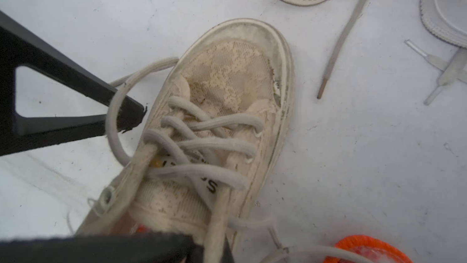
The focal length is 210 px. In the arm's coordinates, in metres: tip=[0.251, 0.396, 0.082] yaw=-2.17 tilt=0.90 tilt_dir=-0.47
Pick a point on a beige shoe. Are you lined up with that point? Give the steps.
Beige shoe: pixel (229, 89)
Going straight down, the gripper lands at: (210, 243)
Offset right in the image ≈ 0.009 m
Offset up in the image ≈ 0.084 m
Image right, in the arm's axes = (cos(yaw), sin(yaw)) = (cos(-2.17), sin(-2.17)) = (-0.564, -0.826)
Image up, in the arm's axes = (-sin(yaw), cos(yaw)) = (0.826, -0.564)
Move = offset right * image right + offset up * image up = 0.009 * (-0.564, -0.826) + 0.084 * (0.826, -0.564) = (0.064, -0.055) m
Target = tip + move = (0.251, 0.396) + (0.064, -0.055) = (0.315, 0.341) m
Distance to move = sqrt(0.064^2 + (-0.055)^2) = 0.084 m
Lined up (within 0.02 m)? 0.084 >= 0.02, so no
